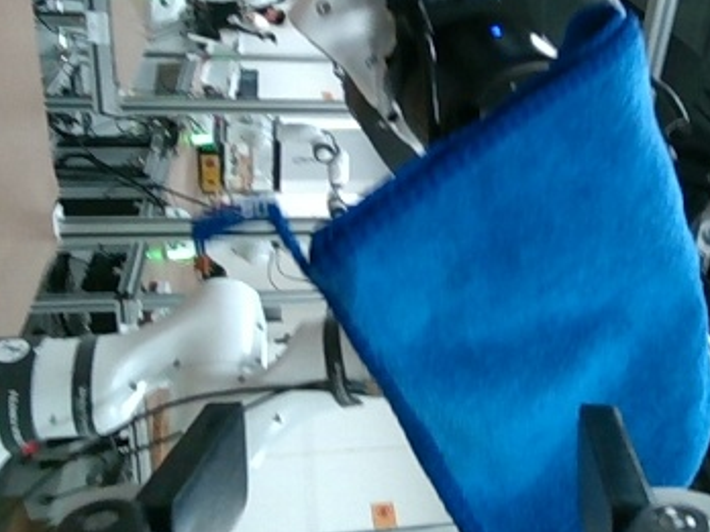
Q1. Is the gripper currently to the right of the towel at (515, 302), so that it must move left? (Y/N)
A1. N.

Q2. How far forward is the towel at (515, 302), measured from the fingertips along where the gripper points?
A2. 6.7 centimeters.

